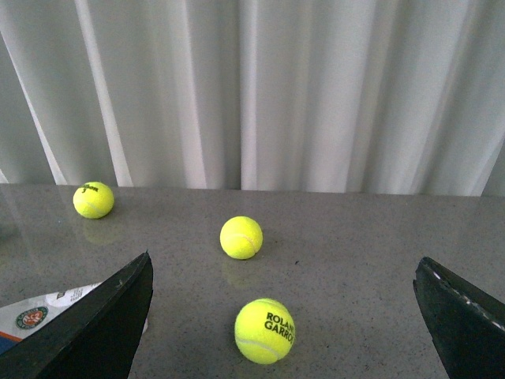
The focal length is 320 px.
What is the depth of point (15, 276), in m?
0.47
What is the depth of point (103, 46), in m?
0.54
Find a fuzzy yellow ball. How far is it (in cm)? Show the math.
Position in the image: (93, 197)
Endpoints: (93, 181), (93, 218)
Apparent span = 218 - 181 = 37 px
Actual span ≈ 6.8 cm
Depth = focal length × actual span / apparent span = 320 × 6.8 / 37 = 58.8 cm
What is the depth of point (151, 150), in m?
0.69
